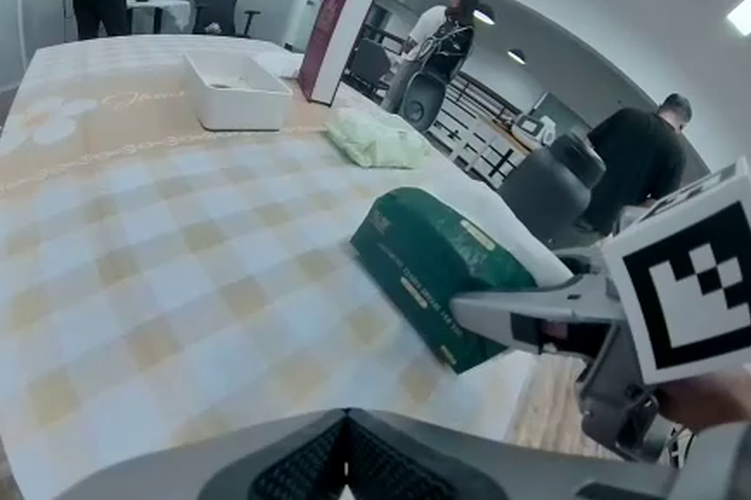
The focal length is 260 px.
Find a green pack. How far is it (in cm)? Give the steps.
Position in the image: (423, 253)
Edges: (402, 313), (484, 231)
Apparent size = √((484 - 402)² + (313 - 231)²) = 116 px
Physical size ≈ 9.6 cm
Depth = focal length · physical size / apparent size = 260 · 9.6 / 116 = 21.5 cm
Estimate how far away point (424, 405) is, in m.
0.195
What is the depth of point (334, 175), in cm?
33.6
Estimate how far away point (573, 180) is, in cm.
31.9
